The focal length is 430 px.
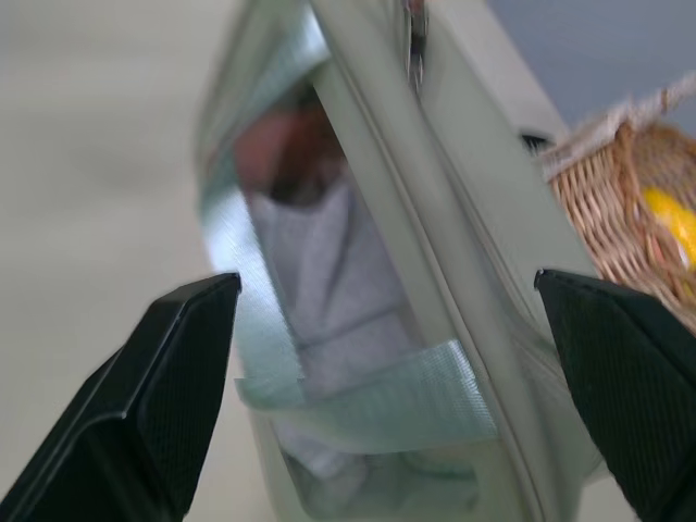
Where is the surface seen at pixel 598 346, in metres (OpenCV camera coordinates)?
(0.047, 0.016, 0.079)

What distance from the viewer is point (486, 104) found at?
14.2 cm

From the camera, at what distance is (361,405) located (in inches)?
4.63

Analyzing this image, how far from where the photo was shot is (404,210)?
0.114 m

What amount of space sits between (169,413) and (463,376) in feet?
0.216

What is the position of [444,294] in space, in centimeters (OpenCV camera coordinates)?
(2.5, 0.8, 10.4)

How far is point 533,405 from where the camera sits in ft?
0.313

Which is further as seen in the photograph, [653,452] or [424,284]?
[424,284]

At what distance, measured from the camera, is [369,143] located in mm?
121

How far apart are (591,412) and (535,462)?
0.021 metres

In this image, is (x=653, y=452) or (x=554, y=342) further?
(x=554, y=342)

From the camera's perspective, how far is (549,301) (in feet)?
0.312

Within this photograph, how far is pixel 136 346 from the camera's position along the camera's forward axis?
0.219 feet

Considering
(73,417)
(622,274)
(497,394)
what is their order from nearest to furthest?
(73,417) → (497,394) → (622,274)

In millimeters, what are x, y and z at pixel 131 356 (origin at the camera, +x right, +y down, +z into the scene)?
(-32, 14, 65)

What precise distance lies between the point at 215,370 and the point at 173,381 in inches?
0.66

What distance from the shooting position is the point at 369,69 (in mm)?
124

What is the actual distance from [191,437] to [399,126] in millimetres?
91

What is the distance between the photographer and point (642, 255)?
0.960 ft

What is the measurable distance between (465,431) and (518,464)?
13 millimetres

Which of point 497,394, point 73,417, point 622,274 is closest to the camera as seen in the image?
point 73,417

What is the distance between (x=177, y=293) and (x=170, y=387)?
0.021m

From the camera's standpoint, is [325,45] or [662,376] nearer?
[662,376]
